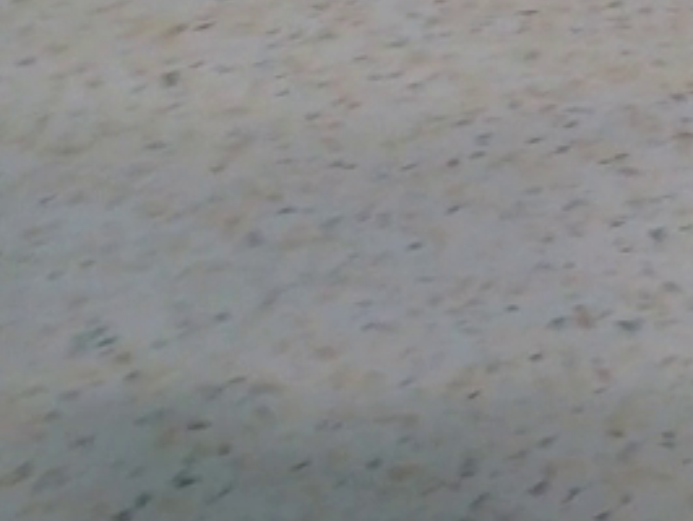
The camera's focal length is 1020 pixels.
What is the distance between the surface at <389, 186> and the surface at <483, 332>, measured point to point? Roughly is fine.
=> 5 centimeters
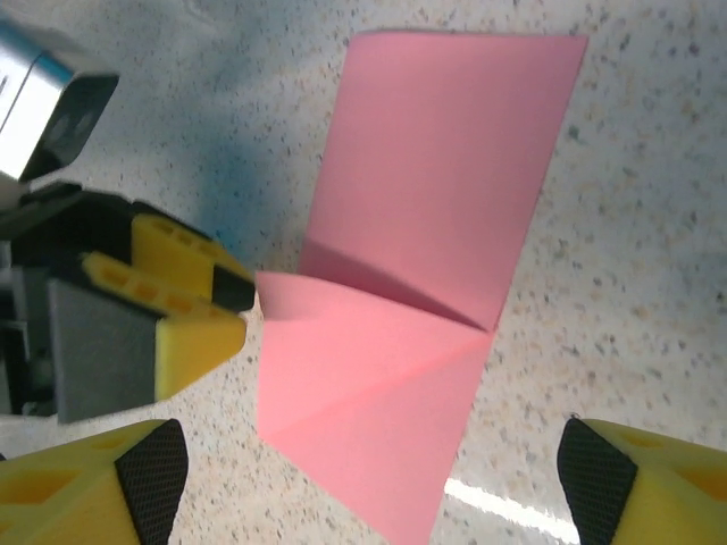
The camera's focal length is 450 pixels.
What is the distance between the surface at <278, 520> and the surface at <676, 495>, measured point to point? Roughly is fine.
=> 20 centimeters
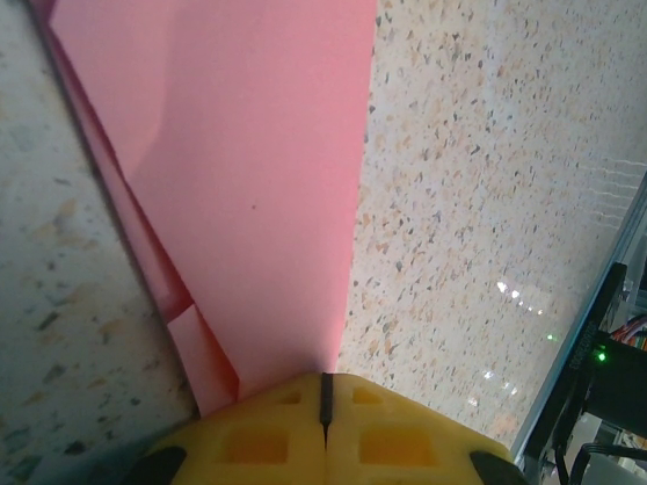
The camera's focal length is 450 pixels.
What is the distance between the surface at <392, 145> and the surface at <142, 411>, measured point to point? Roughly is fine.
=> 7 centimeters
